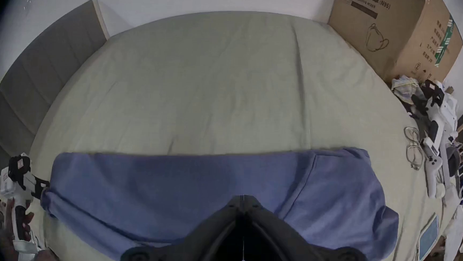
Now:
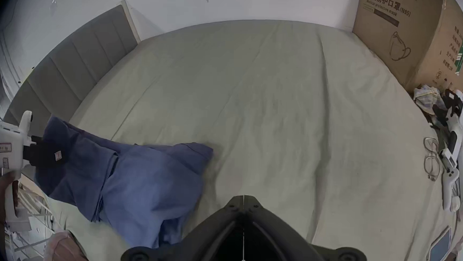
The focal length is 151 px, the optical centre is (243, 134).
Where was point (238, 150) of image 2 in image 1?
[207, 148]
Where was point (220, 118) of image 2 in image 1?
[186, 113]
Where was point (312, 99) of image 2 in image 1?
[286, 89]
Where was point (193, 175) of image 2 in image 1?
[159, 178]
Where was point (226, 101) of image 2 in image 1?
[193, 95]
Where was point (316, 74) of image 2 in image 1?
[289, 63]
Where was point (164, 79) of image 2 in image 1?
[130, 75]
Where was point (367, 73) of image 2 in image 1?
[342, 63]
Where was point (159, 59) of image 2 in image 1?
[127, 55]
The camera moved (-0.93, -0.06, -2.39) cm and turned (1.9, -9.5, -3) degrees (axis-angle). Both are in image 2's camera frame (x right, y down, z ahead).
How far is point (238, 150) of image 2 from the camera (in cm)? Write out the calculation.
Match in image 1: (207, 148)
Lens distortion: small
Without the rotation = (207, 148) rotated by (-1.9, 9.5, 3) degrees = (232, 151)
Disparity in x = 232 - 238 = -6 px, too small to triangulate
Depth by eye ≈ 25.1 cm
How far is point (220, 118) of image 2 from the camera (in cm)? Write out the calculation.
Match in image 1: (186, 113)
Lens distortion: small
Without the rotation = (186, 113) rotated by (-1.9, 9.5, 3) degrees = (214, 117)
Disparity in x = 214 - 220 = -6 px, too small to triangulate
Depth by eye ≈ 29.4 cm
